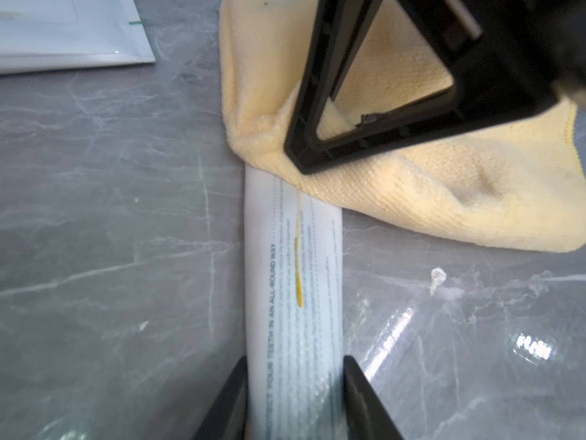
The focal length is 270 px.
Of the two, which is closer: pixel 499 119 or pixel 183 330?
pixel 499 119

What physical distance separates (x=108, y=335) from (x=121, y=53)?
118 mm

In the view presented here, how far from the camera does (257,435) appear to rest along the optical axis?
8.0 centimetres

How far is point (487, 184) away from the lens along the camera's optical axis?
0.396ft

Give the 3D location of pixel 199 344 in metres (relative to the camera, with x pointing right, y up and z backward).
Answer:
(-0.034, -0.042, -0.099)

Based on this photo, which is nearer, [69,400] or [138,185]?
[69,400]

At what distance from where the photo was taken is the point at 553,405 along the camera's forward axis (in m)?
0.118

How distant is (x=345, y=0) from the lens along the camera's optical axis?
0.072 m

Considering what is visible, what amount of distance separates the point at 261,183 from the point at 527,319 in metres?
0.144

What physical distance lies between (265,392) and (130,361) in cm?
4.8

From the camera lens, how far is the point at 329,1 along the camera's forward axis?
7.5cm

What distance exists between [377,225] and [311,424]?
0.083 meters

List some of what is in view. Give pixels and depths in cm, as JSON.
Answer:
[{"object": "yellow cloth", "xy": [422, 191], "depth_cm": 11.2}, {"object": "white toothpaste tube", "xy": [294, 294], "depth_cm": 9.8}]

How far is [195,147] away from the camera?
12.6 centimetres

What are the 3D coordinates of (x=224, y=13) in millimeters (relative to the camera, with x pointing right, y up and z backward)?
(-35, 98, -137)

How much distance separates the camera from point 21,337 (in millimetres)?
90

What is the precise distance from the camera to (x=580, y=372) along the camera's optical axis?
12.6 centimetres
